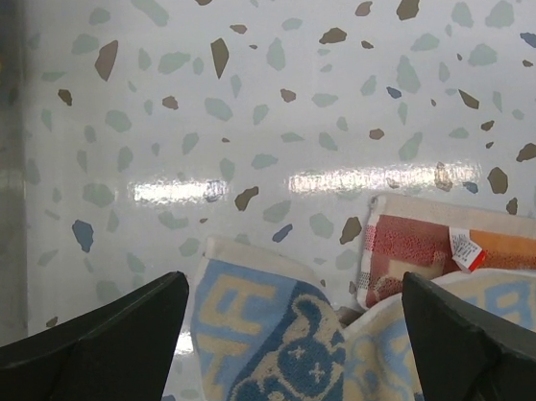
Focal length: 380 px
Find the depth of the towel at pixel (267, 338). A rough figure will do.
The distance between the camera and the towel at pixel (267, 338) comes out to 23 centimetres.
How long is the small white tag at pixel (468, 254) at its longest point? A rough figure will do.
At its longest, the small white tag at pixel (468, 254) measures roughly 3 centimetres.
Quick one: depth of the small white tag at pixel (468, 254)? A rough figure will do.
The photo places the small white tag at pixel (468, 254) at a depth of 25 centimetres.
